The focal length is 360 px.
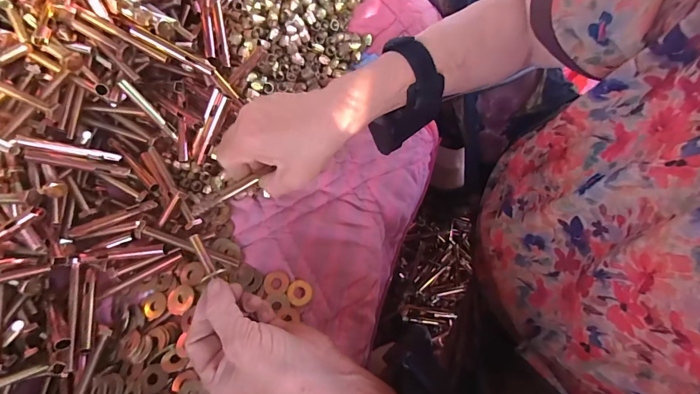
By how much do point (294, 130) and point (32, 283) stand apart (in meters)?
0.298

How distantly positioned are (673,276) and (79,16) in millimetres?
536

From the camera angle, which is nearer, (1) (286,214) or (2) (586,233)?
(2) (586,233)

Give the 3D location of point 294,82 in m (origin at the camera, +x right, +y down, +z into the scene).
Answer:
(-0.064, -0.131, 0.408)

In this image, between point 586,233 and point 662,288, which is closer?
point 662,288

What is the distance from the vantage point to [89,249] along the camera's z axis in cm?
35.9

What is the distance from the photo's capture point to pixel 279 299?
0.340 meters

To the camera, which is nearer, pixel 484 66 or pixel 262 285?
pixel 484 66

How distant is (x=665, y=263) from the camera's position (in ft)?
0.734

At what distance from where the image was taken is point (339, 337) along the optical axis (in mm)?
328

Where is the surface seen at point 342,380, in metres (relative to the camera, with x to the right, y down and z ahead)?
(-0.005, 0.129, 0.251)

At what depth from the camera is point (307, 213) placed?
0.377 metres

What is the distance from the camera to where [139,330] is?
0.338 metres

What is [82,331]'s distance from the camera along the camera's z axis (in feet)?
1.048

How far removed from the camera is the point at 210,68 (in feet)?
1.201

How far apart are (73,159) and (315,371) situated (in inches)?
12.35

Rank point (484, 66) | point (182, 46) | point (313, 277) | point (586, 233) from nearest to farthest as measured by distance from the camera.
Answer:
point (586, 233) → point (484, 66) → point (313, 277) → point (182, 46)

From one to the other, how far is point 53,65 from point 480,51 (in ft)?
1.358

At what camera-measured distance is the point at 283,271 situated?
1.155 ft

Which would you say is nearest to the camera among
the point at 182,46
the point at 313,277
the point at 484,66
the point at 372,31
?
the point at 484,66

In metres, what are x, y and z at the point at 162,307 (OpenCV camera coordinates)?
(-0.183, 0.107, 0.346)

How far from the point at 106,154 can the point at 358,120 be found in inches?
10.84

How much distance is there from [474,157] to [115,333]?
1.590ft
